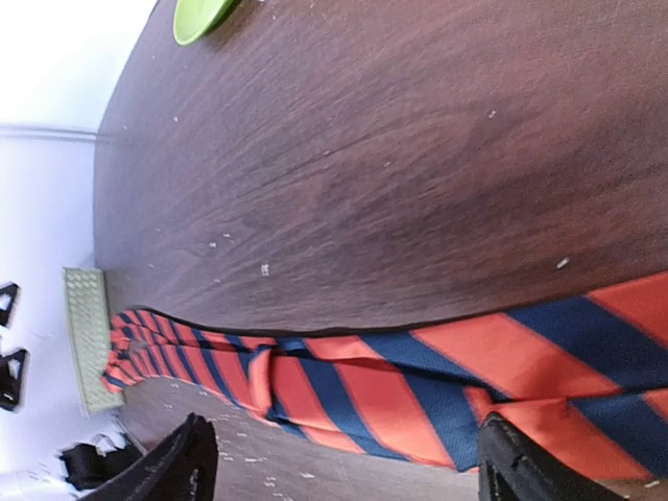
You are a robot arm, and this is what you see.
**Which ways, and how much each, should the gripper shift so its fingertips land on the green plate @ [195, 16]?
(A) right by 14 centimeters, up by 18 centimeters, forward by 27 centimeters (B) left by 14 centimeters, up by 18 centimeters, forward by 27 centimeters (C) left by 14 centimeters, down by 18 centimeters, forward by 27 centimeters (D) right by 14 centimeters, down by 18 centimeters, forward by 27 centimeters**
B

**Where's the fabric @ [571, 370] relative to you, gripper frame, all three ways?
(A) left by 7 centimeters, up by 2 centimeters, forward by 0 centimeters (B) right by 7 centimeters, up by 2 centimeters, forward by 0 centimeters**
B

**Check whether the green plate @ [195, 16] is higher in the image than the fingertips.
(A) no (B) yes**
B

